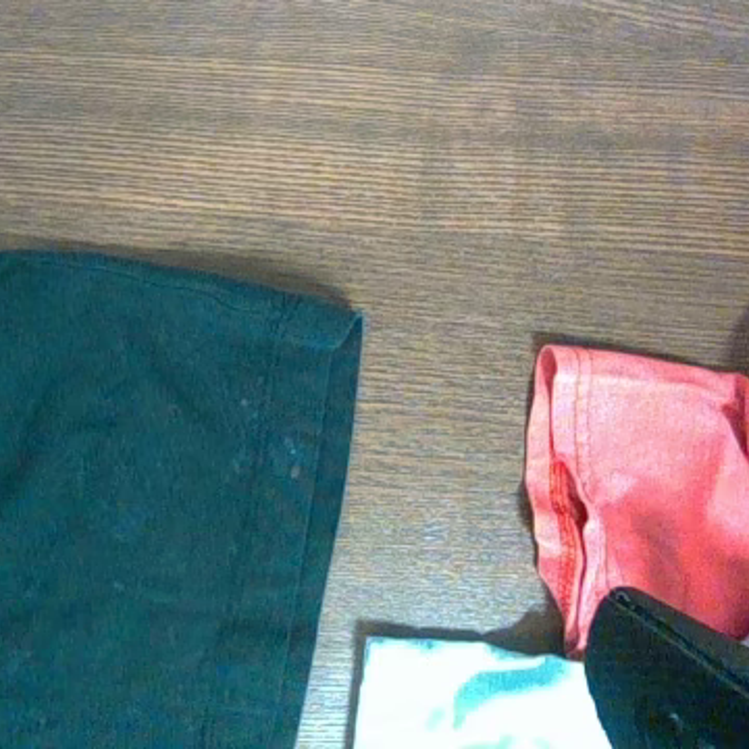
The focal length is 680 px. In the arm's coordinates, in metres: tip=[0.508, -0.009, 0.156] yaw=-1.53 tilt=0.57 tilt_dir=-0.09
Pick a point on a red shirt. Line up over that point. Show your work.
Red shirt: pixel (679, 500)
Going straight down, the gripper lands at: (242, 525)
Offset right in the image ~ 0.169 m
Offset up in the image ~ 0.010 m
Image right, in the arm's axes = (cos(yaw), sin(yaw)) = (cos(-1.53), sin(-1.53)) = (0.041, -0.999)
Image up, in the arm's axes = (-sin(yaw), cos(yaw)) = (0.999, 0.041)
Move = offset right * image right + offset up * image up = 0.169 * (0.041, -0.999) + 0.010 * (0.999, 0.041) = (0.017, -0.168) m
Target = tip + move = (0.508, -0.009) + (0.017, -0.168) = (0.525, -0.177) m
Distance to move = sqrt(0.017**2 + (-0.168)**2) = 0.169 m
Lined up to begin with (within 0.02 m)? 0.169 >= 0.02, so no
